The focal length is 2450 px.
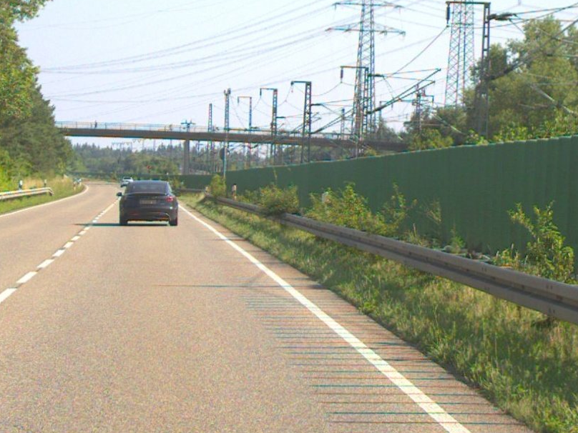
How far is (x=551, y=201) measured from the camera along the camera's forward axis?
23.8 m

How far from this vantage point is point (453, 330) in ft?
73.7

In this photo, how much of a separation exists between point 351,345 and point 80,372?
13.9 ft

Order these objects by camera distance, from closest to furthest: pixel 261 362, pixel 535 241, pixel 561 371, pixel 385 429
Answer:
pixel 385 429
pixel 561 371
pixel 261 362
pixel 535 241

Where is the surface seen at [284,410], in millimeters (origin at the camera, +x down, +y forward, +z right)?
(1257, 16021, -31)

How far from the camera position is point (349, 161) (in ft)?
168

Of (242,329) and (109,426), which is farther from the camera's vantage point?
(242,329)

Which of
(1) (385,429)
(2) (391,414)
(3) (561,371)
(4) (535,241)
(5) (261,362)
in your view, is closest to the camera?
(1) (385,429)

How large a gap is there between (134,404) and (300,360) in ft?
14.2

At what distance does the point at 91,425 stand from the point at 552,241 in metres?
9.79

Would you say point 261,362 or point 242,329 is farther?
point 242,329

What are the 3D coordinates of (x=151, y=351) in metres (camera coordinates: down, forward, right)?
(1.16, 21.18, -1.19)

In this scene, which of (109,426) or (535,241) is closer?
(109,426)

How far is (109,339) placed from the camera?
22483mm

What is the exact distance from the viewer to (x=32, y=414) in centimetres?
1539

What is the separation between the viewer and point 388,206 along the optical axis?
41.8 m

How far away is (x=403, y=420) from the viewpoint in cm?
1538

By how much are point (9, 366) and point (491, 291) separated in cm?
936

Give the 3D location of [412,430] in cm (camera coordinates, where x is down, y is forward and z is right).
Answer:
(129, 1484, 74)

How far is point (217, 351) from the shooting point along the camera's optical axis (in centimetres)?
2125

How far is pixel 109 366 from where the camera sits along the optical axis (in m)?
19.4

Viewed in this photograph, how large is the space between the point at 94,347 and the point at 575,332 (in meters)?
4.17

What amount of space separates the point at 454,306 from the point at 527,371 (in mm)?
8226
